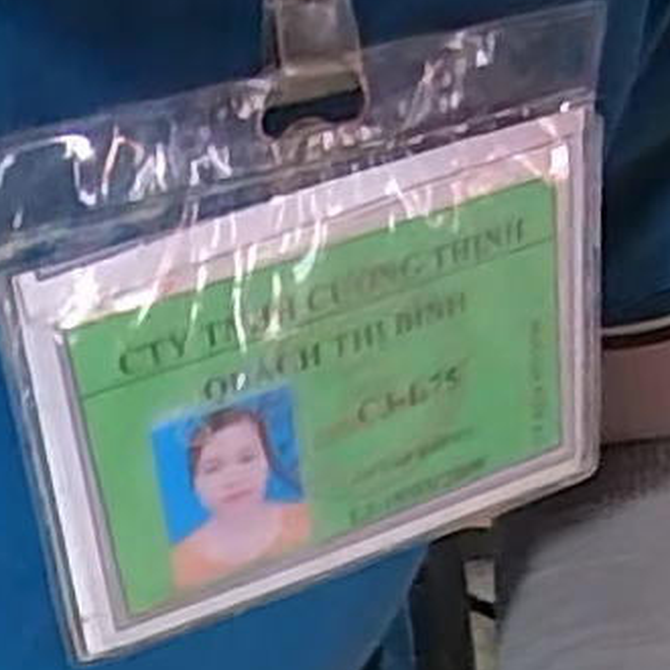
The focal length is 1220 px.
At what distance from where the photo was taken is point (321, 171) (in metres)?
0.174

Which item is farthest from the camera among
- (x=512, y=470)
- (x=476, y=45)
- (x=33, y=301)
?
(x=512, y=470)

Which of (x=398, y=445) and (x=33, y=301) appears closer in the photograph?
(x=33, y=301)

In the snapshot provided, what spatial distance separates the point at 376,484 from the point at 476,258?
39mm

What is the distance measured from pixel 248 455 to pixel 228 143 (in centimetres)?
4.8

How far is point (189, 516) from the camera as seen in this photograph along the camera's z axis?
0.596ft

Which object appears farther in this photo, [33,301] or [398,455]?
[398,455]

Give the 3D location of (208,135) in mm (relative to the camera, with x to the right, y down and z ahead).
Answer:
(-17, -27, 164)

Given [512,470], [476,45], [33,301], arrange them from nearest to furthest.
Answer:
[33,301], [476,45], [512,470]

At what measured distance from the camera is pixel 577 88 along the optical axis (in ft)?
0.628

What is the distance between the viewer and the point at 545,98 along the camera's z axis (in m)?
0.188

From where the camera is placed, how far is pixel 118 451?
0.174 metres

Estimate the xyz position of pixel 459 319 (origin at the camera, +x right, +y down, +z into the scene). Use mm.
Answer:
(19, -2, 195)

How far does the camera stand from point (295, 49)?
166mm

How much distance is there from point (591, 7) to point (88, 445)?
98mm

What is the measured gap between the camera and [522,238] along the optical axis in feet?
0.643

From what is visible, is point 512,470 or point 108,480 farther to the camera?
point 512,470

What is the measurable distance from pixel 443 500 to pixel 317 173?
0.063 meters

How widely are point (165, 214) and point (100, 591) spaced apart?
0.193 ft

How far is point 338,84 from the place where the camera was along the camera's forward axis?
17.2 cm

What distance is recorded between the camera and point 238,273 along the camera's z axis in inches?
6.80

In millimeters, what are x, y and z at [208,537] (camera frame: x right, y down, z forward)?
(-19, 31, 184)

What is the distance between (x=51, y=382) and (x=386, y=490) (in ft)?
0.199
